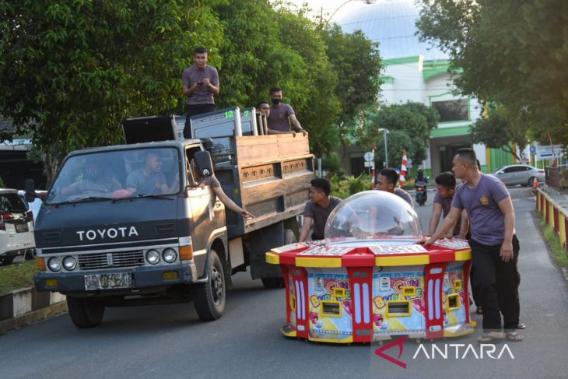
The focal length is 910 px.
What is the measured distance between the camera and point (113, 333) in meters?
10.3

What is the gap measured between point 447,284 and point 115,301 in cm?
403

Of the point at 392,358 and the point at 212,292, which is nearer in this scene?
the point at 392,358

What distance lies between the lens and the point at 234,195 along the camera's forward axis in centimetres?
1133

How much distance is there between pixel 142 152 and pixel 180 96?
701cm

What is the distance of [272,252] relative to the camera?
353 inches

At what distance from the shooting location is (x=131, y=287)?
9609 mm

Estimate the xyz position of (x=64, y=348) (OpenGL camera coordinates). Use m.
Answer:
(-2.28, -1.64, -9.45)

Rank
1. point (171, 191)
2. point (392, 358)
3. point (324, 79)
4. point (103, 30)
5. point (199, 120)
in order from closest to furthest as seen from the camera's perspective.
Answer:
point (392, 358)
point (171, 191)
point (199, 120)
point (103, 30)
point (324, 79)

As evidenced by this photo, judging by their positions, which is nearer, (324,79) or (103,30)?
(103,30)

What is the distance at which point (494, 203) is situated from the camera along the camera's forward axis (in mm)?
8336

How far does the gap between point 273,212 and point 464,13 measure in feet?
82.9

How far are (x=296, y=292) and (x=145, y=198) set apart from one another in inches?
85.9

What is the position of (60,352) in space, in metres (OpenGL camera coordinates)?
(-2.25, -1.64, -9.17)

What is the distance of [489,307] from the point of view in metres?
8.20

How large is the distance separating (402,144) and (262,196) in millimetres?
66462

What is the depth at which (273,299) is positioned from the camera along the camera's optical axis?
12320 mm

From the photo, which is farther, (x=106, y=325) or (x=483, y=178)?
(x=106, y=325)

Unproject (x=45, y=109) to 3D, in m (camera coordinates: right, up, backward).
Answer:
(-4.12, 1.39, -15.79)

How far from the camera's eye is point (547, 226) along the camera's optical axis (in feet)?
71.2

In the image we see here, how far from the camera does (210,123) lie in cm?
1212

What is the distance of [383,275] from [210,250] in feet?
9.15

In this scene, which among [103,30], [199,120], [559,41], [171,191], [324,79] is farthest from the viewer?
[324,79]
